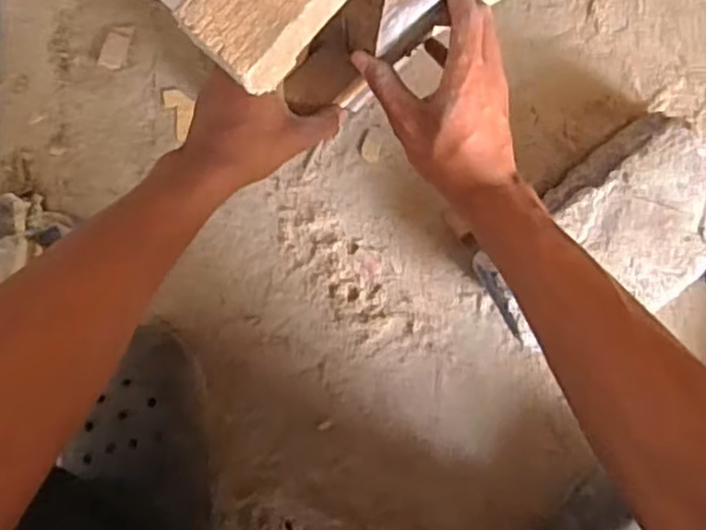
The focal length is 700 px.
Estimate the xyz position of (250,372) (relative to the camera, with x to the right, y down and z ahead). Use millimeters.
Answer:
(-87, 87, 610)

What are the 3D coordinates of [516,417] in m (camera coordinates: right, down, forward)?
(0.136, 0.123, 0.611)

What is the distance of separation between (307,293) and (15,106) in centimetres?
31.3

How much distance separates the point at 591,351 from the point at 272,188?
32.5 cm

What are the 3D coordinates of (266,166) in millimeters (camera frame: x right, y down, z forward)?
(-60, -70, 477)

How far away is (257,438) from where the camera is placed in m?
0.613

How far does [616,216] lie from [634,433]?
9.03 inches

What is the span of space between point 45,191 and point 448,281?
0.363 m

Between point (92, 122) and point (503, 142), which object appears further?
point (92, 122)

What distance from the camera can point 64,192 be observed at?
2.010ft

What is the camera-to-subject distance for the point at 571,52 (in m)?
0.605

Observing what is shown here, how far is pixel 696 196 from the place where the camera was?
541 mm

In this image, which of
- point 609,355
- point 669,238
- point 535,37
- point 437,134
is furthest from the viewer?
point 535,37

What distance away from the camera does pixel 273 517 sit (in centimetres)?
61.7

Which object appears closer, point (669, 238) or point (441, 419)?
point (669, 238)

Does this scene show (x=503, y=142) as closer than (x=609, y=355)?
No

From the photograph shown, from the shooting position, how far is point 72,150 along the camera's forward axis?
0.613 m

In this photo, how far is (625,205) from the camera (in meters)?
0.540

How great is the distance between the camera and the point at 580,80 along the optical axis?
0.606 m

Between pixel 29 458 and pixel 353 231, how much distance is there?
1.174 ft

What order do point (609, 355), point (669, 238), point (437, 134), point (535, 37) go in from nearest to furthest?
point (609, 355) → point (437, 134) → point (669, 238) → point (535, 37)

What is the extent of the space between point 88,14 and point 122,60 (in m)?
0.053

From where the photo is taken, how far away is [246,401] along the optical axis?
611 millimetres
